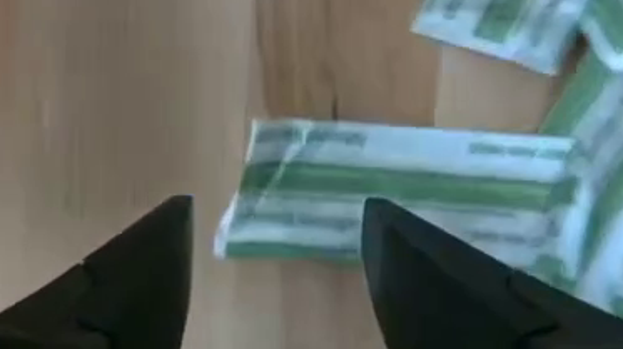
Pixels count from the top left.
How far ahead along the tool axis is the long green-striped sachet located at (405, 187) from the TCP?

Something like 1.7 cm.

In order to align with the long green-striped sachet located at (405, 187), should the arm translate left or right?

Right, I think.

